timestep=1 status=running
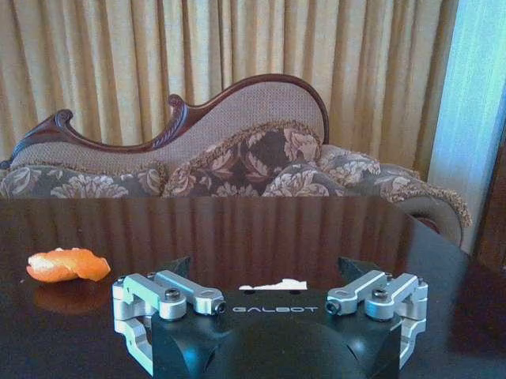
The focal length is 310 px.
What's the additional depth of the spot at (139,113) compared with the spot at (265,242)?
About 67 inches.
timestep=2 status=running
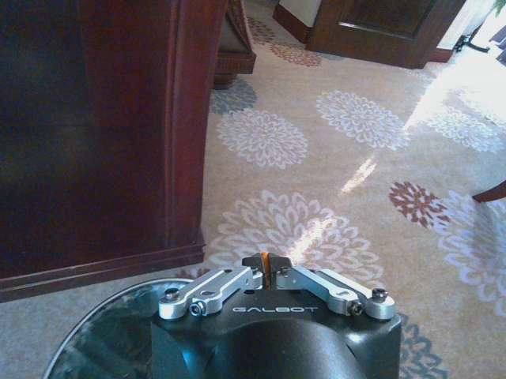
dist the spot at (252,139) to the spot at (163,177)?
About 23 inches.
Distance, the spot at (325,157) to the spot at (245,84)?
About 20 inches.
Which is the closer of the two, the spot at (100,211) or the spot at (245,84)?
The spot at (100,211).
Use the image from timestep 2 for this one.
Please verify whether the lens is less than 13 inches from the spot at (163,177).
No.
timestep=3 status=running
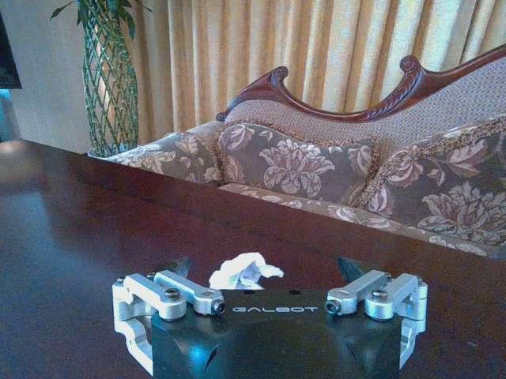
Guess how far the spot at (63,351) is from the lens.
About 8 inches.
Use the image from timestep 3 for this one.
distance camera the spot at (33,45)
About 84 inches.
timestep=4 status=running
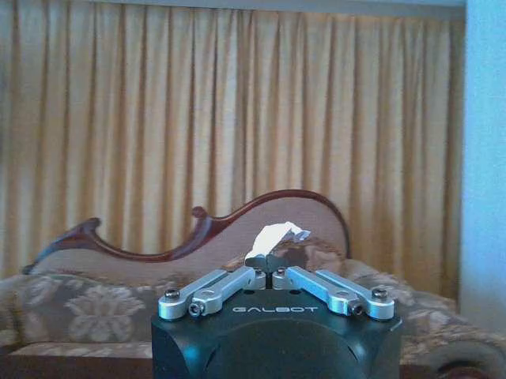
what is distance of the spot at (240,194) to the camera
About 85 inches.
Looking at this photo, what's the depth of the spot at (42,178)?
About 84 inches.
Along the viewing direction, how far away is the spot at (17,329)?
About 50 inches.
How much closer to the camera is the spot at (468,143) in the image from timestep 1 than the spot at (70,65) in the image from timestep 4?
21 inches.
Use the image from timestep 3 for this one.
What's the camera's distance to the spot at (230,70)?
About 85 inches.
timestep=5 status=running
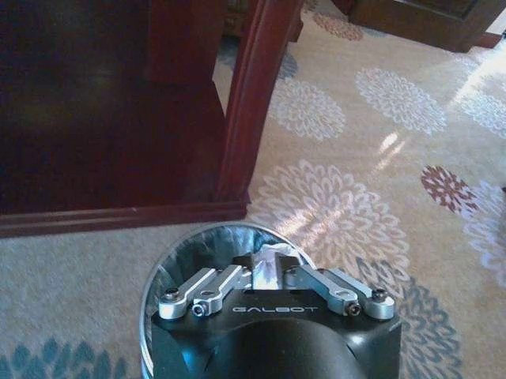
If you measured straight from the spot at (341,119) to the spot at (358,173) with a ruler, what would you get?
About 10 inches.
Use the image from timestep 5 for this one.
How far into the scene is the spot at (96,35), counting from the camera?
About 28 inches.
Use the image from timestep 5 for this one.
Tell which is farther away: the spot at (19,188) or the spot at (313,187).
The spot at (313,187).
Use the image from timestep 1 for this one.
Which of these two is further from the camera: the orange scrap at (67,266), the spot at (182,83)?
The spot at (182,83).
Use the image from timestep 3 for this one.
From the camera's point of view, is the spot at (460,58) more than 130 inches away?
No.
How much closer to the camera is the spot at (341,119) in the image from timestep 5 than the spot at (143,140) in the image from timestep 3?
61 inches.
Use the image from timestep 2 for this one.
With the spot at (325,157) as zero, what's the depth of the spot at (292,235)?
About -11 inches.
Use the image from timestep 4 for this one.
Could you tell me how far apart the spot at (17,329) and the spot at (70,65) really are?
About 67 inches.
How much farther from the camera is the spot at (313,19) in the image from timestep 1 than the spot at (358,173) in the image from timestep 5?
42 inches.
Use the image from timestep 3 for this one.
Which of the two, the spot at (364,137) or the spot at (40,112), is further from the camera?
The spot at (40,112).
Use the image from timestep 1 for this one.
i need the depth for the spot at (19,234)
About 14 inches.
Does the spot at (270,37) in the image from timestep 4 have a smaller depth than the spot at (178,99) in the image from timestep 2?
No.
